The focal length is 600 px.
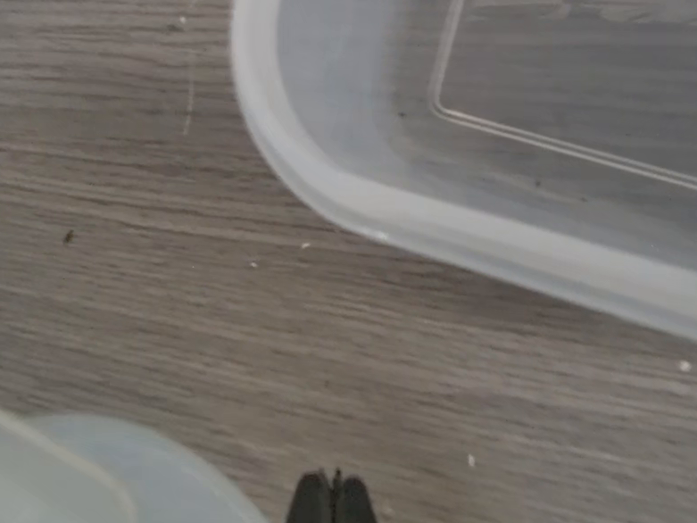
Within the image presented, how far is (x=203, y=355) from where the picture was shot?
16.2 cm

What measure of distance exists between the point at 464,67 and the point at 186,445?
0.374 ft

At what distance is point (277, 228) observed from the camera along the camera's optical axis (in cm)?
15.2

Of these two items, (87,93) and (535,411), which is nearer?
(535,411)

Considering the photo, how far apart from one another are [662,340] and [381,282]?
0.062 m

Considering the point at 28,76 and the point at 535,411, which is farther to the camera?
the point at 28,76

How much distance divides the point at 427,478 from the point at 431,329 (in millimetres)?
32

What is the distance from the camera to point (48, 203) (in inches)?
6.69

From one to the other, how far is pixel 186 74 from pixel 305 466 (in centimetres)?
9.7

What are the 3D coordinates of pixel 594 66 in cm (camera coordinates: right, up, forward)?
(5.4, 4.0, 12.7)

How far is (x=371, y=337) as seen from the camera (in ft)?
0.488

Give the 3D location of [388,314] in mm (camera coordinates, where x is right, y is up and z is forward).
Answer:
(10, -11, 147)

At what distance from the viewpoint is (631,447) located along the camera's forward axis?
13.5 cm

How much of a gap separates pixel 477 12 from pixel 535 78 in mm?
20

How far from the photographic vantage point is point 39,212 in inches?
6.74

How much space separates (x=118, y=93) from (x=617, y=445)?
146 mm

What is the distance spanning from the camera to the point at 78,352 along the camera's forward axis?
173 mm

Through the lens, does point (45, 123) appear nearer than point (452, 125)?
No

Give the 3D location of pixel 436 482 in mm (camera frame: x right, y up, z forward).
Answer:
(21, -46, 148)

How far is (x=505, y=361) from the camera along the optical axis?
0.461 feet

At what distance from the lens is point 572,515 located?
0.461 ft
